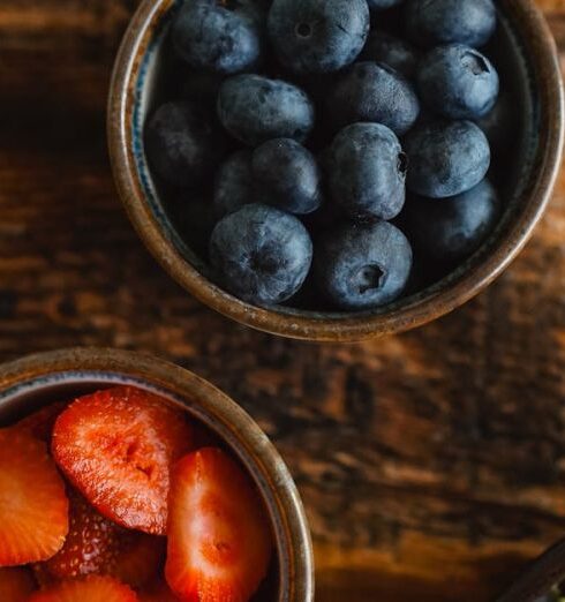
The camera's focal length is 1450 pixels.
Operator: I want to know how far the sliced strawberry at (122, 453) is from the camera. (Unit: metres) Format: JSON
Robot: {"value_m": 0.241}
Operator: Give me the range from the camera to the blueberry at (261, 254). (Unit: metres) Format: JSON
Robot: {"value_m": 0.228}
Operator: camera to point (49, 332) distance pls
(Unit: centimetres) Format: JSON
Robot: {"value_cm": 26.4}
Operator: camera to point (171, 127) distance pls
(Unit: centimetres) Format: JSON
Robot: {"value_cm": 24.1}
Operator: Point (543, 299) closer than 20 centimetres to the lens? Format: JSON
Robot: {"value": false}
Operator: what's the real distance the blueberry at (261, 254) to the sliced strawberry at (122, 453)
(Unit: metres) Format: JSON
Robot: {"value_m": 0.042}
